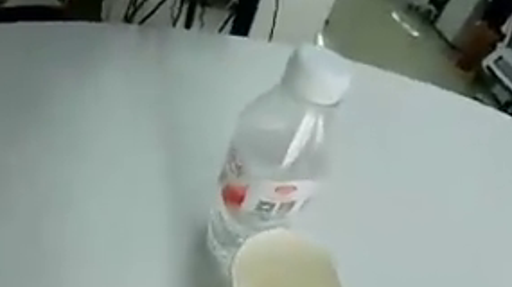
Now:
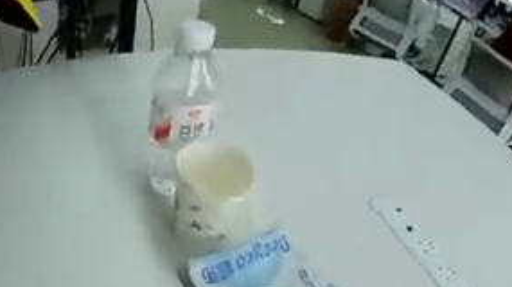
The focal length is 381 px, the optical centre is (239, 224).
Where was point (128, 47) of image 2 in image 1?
[243, 29]
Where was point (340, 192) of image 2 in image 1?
out of view
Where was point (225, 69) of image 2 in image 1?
[349, 89]
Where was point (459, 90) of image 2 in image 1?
out of view
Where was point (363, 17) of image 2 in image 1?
[500, 56]
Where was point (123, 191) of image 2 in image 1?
[169, 239]
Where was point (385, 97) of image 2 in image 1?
out of view
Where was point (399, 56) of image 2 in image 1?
out of view
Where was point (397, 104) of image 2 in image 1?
out of view
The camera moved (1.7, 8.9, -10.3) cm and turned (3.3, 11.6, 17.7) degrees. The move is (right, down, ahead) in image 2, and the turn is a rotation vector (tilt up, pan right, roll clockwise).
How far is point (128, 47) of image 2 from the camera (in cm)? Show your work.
In image 1: (243, 29)
Lens distortion: too large to triangulate
Estimated depth ≈ 74.1 cm
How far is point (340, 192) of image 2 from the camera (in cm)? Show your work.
In image 1: out of view, so can't triangulate
Estimated depth ≈ 46.0 cm
